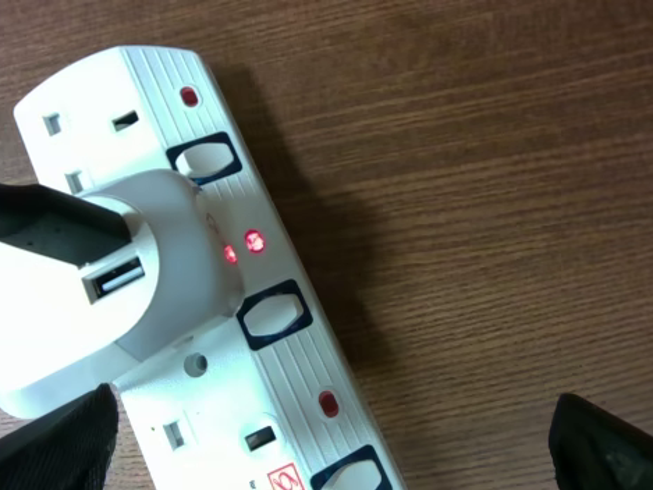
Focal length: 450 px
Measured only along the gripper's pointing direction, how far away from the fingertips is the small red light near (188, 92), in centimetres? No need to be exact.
About 9 centimetres
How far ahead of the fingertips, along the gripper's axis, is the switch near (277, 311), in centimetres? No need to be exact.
About 4 centimetres
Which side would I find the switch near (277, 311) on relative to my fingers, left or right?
Left
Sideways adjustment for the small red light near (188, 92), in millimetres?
49 millimetres to the left
